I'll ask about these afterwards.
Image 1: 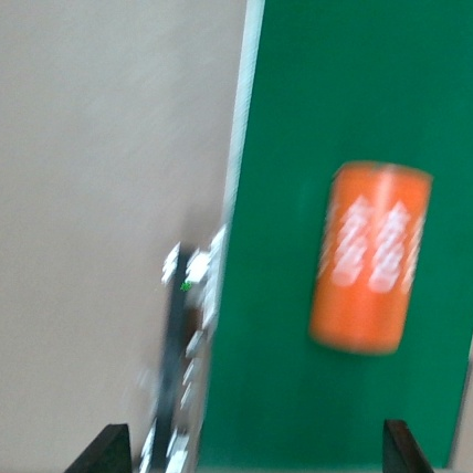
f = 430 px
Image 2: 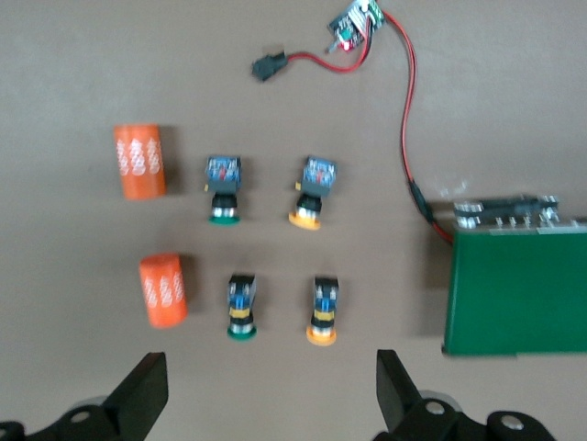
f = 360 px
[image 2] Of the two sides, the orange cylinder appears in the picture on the left.
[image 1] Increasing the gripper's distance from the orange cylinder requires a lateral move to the left.
